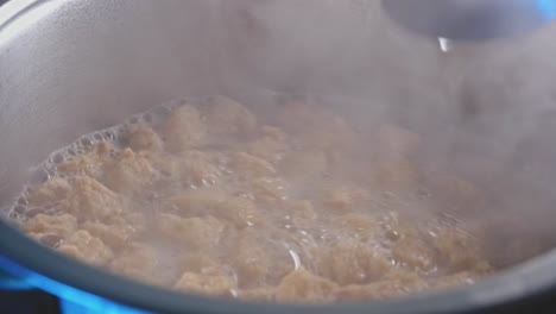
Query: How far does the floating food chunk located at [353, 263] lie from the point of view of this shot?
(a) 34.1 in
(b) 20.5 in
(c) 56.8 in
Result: b
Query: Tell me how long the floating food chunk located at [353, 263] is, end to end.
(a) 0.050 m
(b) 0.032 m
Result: b
